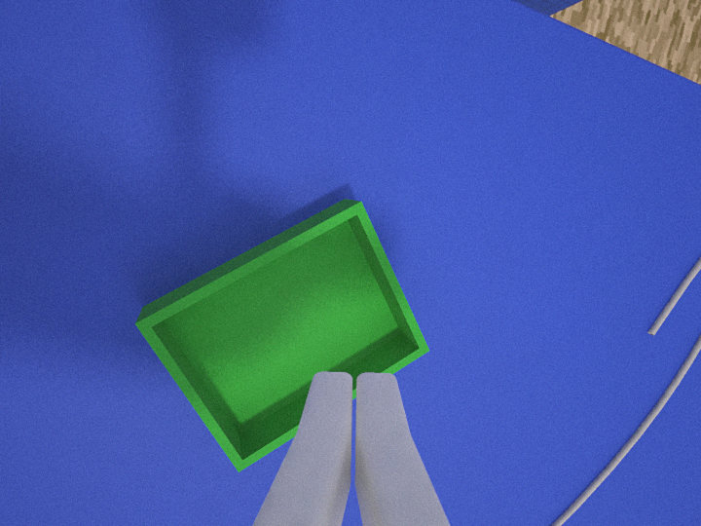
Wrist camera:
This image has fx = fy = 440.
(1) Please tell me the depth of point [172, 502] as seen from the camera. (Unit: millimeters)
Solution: That's 192 mm.
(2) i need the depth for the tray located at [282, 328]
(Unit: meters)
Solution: I'd estimate 0.189 m.
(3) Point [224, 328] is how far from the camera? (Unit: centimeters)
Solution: Somewhere near 18.2 cm.
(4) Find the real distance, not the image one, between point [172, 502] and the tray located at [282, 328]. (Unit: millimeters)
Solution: About 90 mm.
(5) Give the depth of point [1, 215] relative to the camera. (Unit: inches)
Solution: It's about 6.0 in away.
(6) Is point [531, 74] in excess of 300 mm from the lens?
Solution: No
